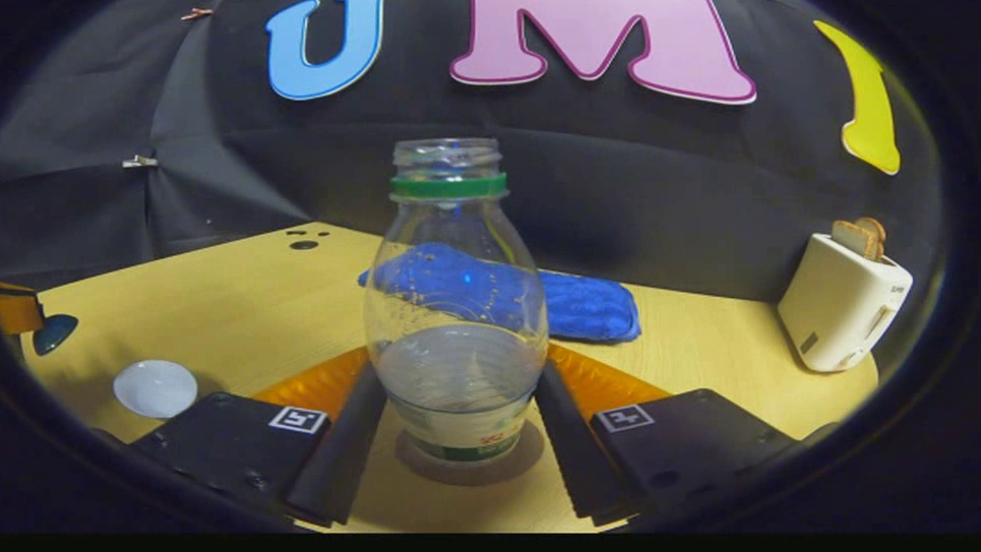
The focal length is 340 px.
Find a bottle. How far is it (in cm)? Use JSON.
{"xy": [454, 312], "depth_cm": 9.3}
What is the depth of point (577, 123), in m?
0.374
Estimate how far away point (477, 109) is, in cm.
42.5
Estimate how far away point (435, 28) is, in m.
0.387
